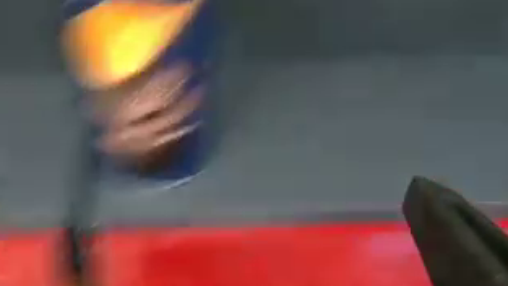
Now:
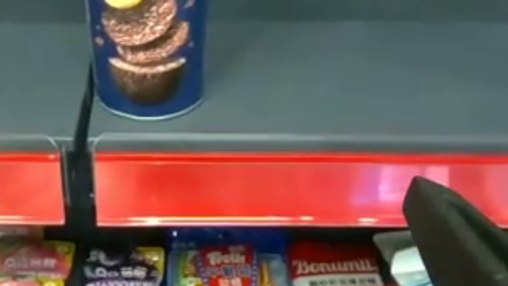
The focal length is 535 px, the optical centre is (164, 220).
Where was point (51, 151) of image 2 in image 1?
[44, 229]
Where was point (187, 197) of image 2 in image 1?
[193, 274]
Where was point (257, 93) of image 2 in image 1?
[264, 152]
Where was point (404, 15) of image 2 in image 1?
[419, 48]
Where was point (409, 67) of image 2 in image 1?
[428, 112]
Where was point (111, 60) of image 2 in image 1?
[105, 131]
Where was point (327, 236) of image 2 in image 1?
hidden
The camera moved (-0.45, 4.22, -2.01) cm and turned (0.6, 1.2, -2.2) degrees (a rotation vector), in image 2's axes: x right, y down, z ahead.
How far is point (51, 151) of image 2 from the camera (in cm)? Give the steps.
Match in image 1: (44, 229)
Lens distortion: small
Corrected for the turn = (44, 229) rotated by (-0.6, -1.2, 2.2) degrees = (32, 230)
Disparity in y = 230 - 151 = 79 px
Pixels from centre = 230 - 220 = 10 px
Depth = (focal length * move down - pixels from centre * move ahead) / disparity = (535 * 4.22 - 10 * (-2.01)) / 79 = (2257.7 - (-20.1)) / 79 = 2277.8 / 79 = 28.8 cm
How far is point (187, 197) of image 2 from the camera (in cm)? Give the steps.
Match in image 1: (193, 274)
Lens distortion: small
Corrected for the turn = (193, 274) rotated by (-0.6, -1.2, 2.2) degrees = (180, 280)
Disparity in y = 280 - 197 = 83 px
Pixels from centre = 280 - 220 = 60 px
Depth = (focal length * move down - pixels from centre * move ahead) / disparity = (535 * 4.22 - 60 * (-2.01)) / 83 = (2257.7 - (-120.6)) / 83 = 2378.3 / 83 = 28.7 cm
